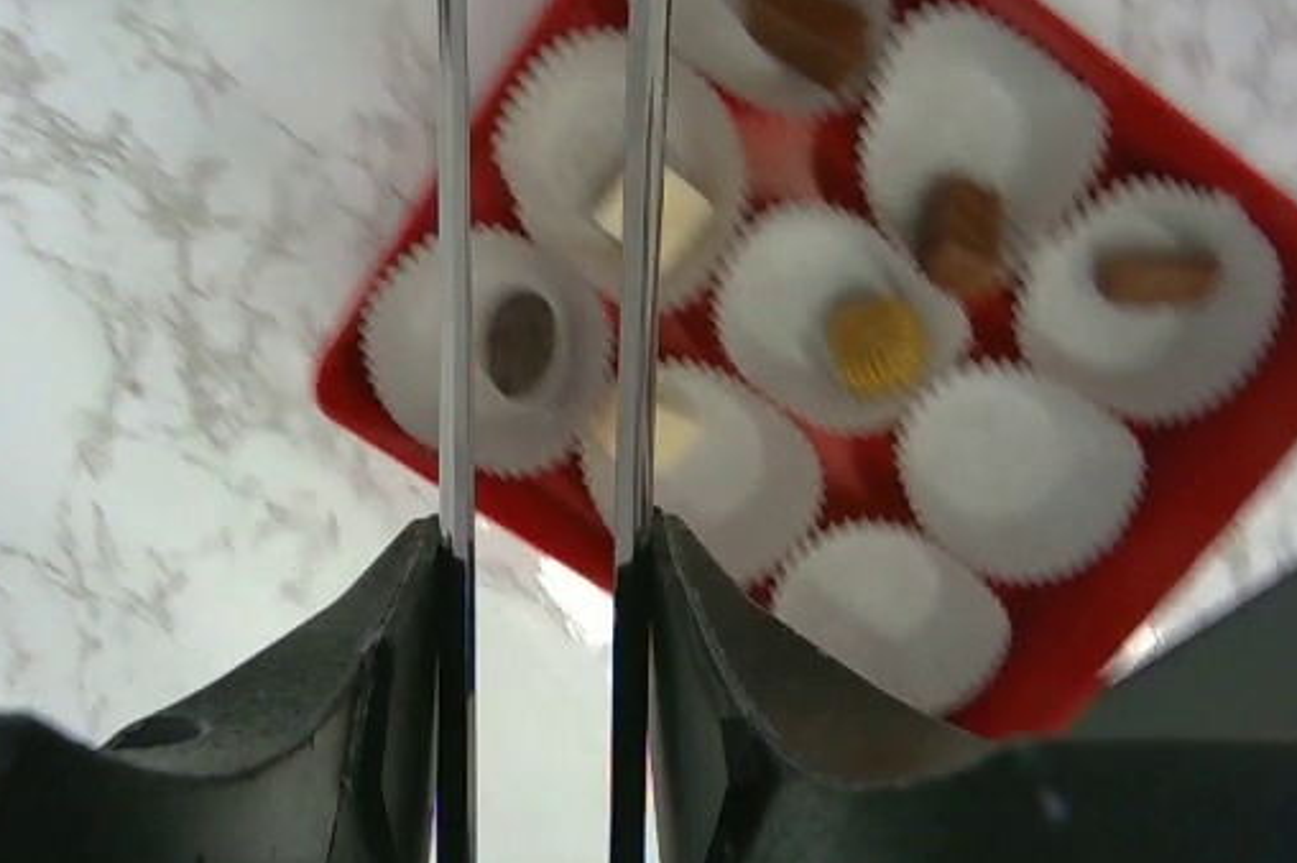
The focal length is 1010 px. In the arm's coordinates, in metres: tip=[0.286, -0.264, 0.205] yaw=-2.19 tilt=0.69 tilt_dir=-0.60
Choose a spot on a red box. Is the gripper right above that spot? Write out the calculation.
Red box: at (1208, 465)
Spot straight below the gripper: (561, 364)
Error right in the image: about 0.200 m
Error up in the image: about -0.029 m
Image right, in the arm's axes = (cos(yaw), sin(yaw)) = (cos(-2.19), sin(-2.19)) = (-0.580, -0.814)
Image up, in the arm's axes = (-sin(yaw), cos(yaw)) = (0.814, -0.580)
Move = error right * image right + error up * image up = 0.200 * (-0.580, -0.814) + (-0.029) * (0.814, -0.580) = (-0.140, -0.146) m
New position = tip + move = (0.286, -0.264) + (-0.140, -0.146) = (0.146, -0.410) m
Length of the move = sqrt((-0.140)^2 + (-0.146)^2) = 0.202 m
Lined up (within 0.02 m)? 0.202 >= 0.02, so no
